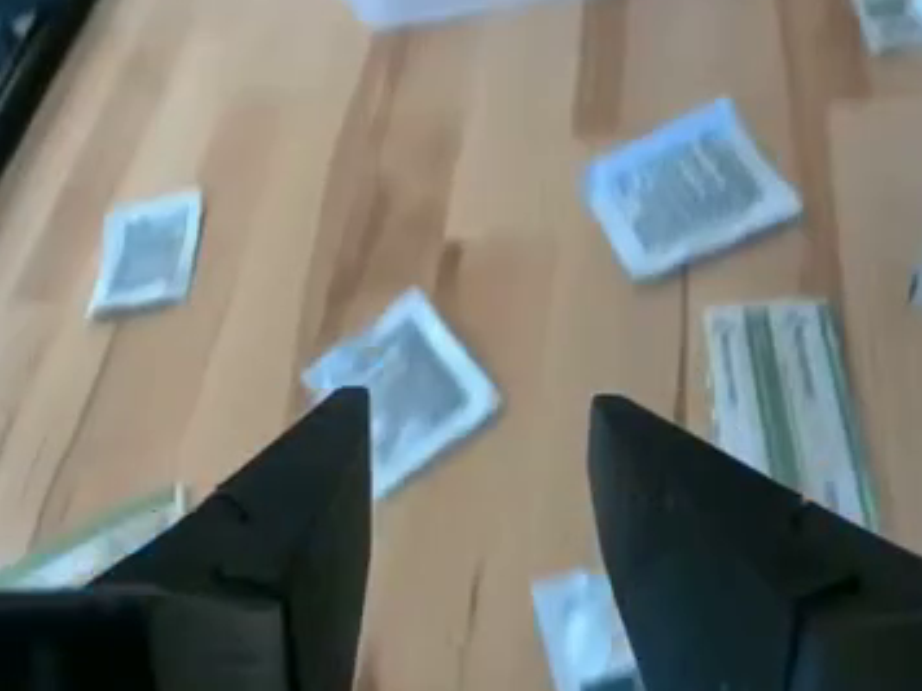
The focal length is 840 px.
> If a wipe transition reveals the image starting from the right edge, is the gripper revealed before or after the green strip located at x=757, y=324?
after
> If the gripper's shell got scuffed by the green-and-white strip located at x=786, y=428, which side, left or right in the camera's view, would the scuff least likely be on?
left
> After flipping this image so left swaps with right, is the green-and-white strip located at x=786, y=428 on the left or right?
left
